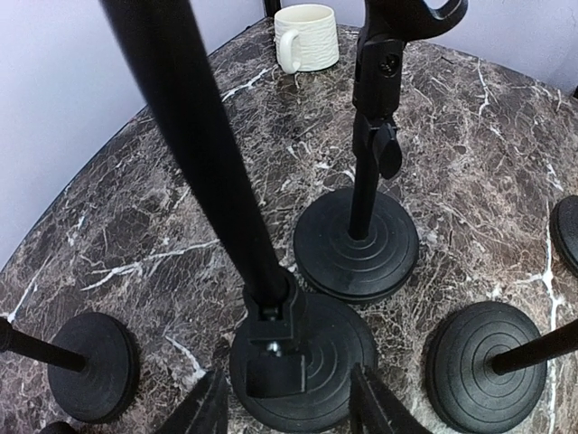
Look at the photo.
Prompt: Of the statements the cream mug @ column 305, row 27 is nearer or the pole @ column 157, row 31 is nearer, regarding closeness to the lens, which one holds?
Response: The pole is nearer.

Prompt: If the picture were rotated 90 degrees to the left, would the pole @ column 157, row 31 sit above or below the cream mug @ column 305, row 27?
Response: Below.

Prompt: After swapping the positions of the pole @ column 157, row 31 and the cream mug @ column 305, row 27 in an editor, which side of the pole @ column 157, row 31 is the cream mug @ column 305, row 27 on, right or left?
Response: Left.

